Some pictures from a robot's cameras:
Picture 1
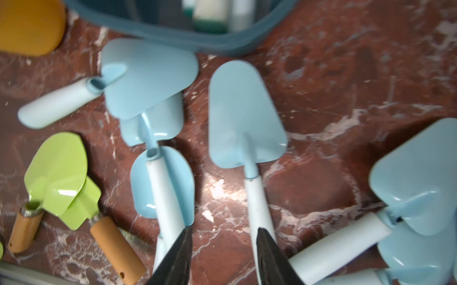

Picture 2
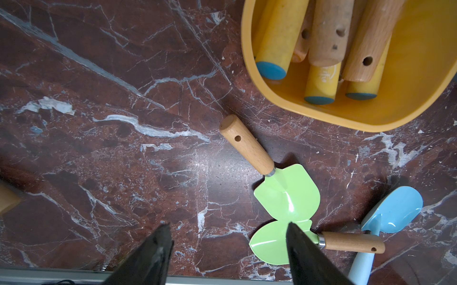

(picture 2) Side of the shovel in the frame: right.
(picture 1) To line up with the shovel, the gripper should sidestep left.
